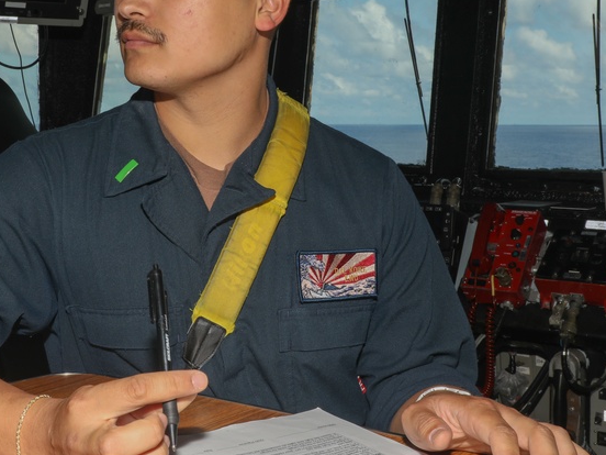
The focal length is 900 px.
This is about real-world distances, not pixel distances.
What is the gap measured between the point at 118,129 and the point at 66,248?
25 centimetres

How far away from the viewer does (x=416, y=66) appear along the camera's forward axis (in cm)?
390

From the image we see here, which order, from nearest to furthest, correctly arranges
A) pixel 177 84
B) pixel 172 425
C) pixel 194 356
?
pixel 172 425 → pixel 194 356 → pixel 177 84

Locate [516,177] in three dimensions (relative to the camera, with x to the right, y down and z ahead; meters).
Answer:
(0.85, -0.20, 3.72)

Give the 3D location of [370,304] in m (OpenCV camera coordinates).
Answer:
(0.11, 0.12, 1.48)

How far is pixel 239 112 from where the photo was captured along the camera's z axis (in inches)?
62.7

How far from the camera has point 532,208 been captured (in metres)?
3.31

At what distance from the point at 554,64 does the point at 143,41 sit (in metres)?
2.58

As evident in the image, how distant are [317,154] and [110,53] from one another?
3.59 metres

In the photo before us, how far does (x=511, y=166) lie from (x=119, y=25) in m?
2.53

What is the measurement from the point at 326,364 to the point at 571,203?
235 cm

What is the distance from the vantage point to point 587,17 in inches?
141

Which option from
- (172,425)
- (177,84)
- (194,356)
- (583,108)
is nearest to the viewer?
(172,425)

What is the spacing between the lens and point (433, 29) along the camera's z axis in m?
3.89

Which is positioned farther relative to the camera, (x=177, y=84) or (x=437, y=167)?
(x=437, y=167)

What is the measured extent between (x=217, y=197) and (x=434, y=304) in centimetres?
40

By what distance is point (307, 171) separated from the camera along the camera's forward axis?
1548 millimetres

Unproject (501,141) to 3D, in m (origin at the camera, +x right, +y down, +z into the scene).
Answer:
(0.81, -0.36, 3.80)

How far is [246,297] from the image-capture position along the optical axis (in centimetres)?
139

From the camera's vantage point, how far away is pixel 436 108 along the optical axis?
12.7ft

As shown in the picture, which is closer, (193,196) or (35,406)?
(35,406)

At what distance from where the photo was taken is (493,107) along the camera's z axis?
12.4 ft
